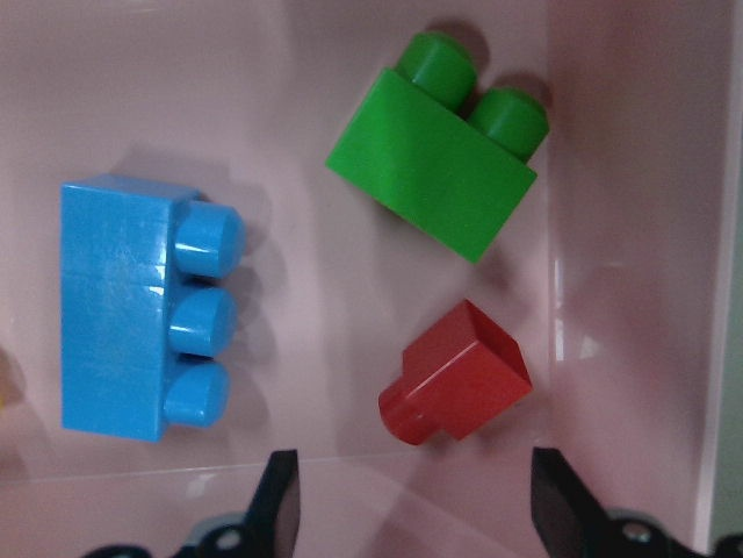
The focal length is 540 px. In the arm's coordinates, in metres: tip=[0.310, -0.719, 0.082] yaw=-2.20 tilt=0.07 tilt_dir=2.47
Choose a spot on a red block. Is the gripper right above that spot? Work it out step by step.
Red block: pixel (466, 372)
Going straight down, the gripper lands at: (405, 407)
Gap right in the picture: about 0.022 m
Gap up in the picture: about 0.016 m
Picture right, in the arm's axes = (cos(yaw), sin(yaw)) = (cos(-2.20), sin(-2.20)) = (-0.589, -0.808)
Picture up, in the arm's axes = (-sin(yaw), cos(yaw)) = (0.808, -0.589)
Move = gap right * picture right + gap up * picture up = 0.022 * (-0.589, -0.808) + 0.016 * (0.808, -0.589) = (0.000, -0.027) m
New position = tip + move = (0.310, -0.719) + (0.000, -0.027) = (0.310, -0.746) m
Length of the move = sqrt(0.000^2 + (-0.027)^2) = 0.027 m
Lined up (within 0.02 m)? 0.027 >= 0.02, so no
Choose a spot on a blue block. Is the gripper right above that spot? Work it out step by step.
Blue block: pixel (145, 326)
Going straight down, the gripper lands at: (405, 407)
Gap right in the picture: about -0.093 m
Gap up in the picture: about 0.036 m
Picture right, in the arm's axes = (cos(yaw), sin(yaw)) = (cos(-2.20), sin(-2.20)) = (-0.589, -0.808)
Picture up, in the arm's axes = (-sin(yaw), cos(yaw)) = (0.808, -0.589)
Move = gap right * picture right + gap up * picture up = -0.093 * (-0.589, -0.808) + 0.036 * (0.808, -0.589) = (0.084, 0.054) m
New position = tip + move = (0.310, -0.719) + (0.084, 0.054) = (0.394, -0.665) m
Length of the move = sqrt(0.084^2 + 0.054^2) = 0.100 m
Lined up (within 0.02 m)? 0.100 >= 0.02, so no
